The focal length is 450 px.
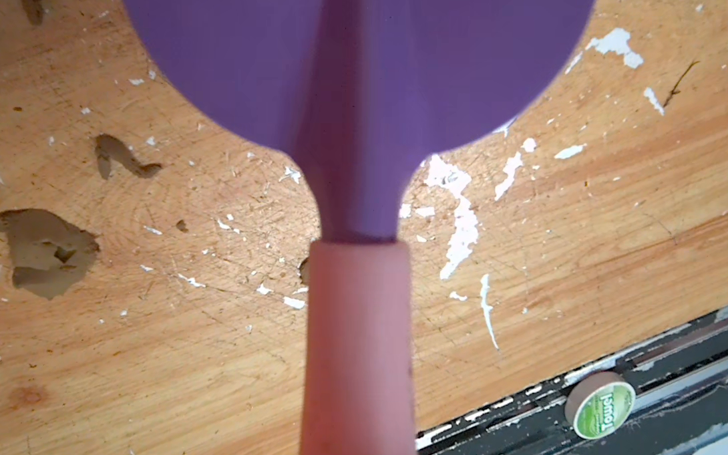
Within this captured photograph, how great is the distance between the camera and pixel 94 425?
21.1 cm

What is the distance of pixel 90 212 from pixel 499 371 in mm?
227

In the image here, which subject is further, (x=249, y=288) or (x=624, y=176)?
(x=624, y=176)

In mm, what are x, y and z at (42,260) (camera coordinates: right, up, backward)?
(-124, -12, -169)

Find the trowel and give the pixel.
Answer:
[345, 18]

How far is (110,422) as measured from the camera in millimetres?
212

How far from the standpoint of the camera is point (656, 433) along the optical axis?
0.339 metres

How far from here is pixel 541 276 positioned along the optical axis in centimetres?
24.8

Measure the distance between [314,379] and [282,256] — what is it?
0.136m

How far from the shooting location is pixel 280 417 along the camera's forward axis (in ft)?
0.784

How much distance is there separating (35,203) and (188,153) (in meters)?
0.059

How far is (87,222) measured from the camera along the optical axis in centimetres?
17.4

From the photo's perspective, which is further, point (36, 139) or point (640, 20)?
point (640, 20)

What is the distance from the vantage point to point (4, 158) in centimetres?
15.8

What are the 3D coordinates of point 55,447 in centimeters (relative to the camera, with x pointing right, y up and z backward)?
(-14.9, -9.9, -21.0)

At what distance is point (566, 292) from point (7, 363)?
0.278m

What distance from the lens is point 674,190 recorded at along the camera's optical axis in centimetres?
24.9

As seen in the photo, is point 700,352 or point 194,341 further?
point 700,352
